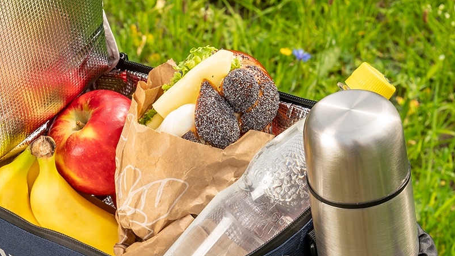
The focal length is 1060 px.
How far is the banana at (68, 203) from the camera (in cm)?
133.6
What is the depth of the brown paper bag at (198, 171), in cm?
124.3
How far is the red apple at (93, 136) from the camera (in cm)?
135.2
